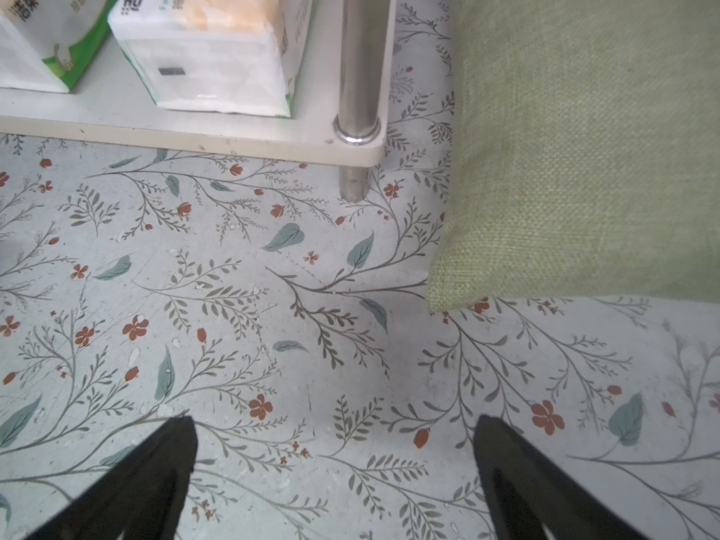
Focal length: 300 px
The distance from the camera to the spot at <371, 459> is 187 mm.
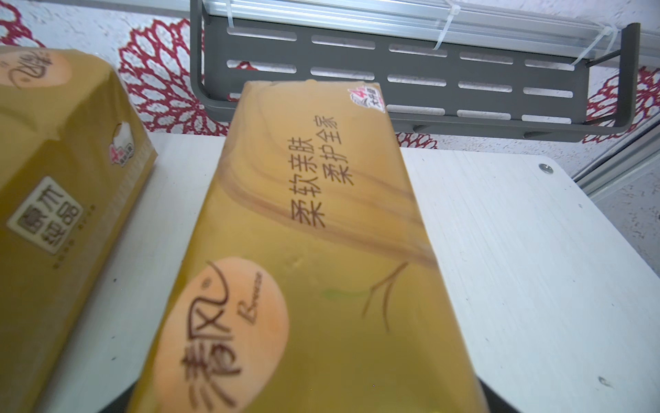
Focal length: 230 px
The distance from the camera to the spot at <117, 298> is 125 mm.
